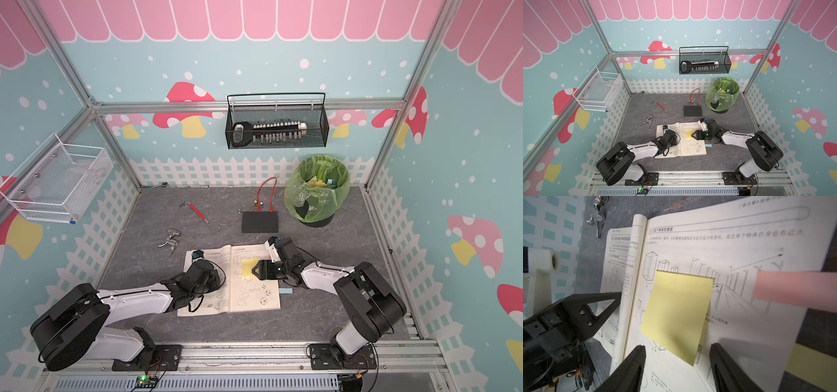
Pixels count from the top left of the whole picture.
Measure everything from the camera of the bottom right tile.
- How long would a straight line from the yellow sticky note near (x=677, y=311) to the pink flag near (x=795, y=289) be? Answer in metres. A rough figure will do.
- 0.10 metres.
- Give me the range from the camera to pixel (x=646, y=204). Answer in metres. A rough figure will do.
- 0.19 metres.
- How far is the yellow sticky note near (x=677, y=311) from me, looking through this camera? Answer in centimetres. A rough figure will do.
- 12 centimetres.
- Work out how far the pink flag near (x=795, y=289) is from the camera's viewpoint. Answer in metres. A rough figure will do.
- 0.07 metres.
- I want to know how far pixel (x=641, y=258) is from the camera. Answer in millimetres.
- 174 millimetres.
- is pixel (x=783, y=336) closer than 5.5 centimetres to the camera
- Nope.
